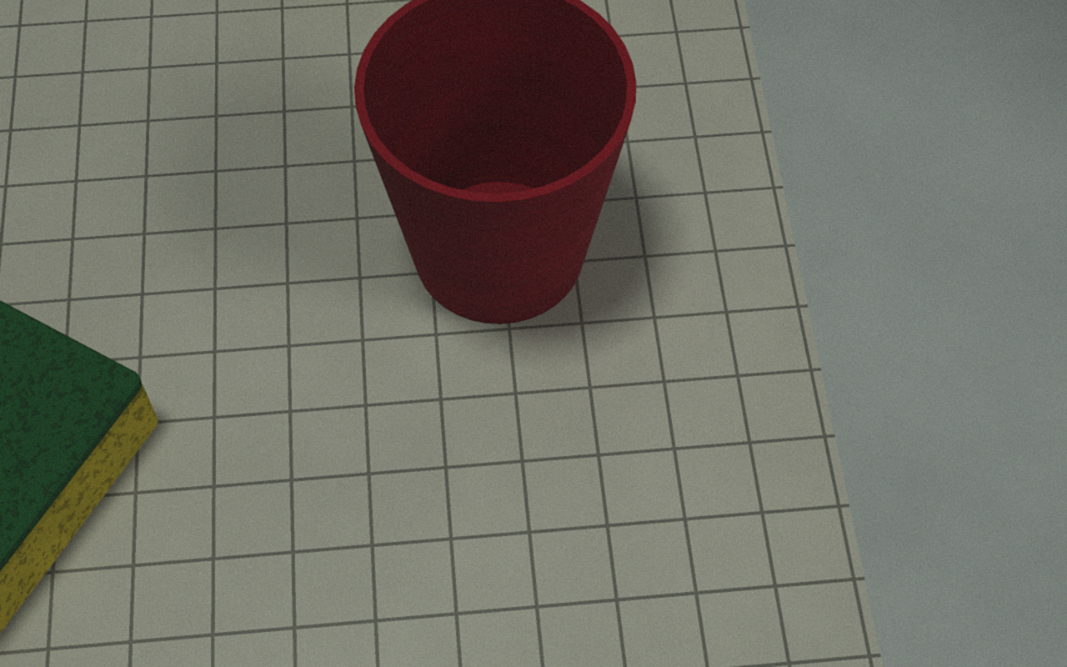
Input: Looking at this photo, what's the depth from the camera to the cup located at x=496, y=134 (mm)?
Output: Somewhere near 574 millimetres.
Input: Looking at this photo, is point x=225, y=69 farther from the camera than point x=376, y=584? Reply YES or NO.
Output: YES
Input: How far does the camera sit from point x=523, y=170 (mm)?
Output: 586 millimetres.
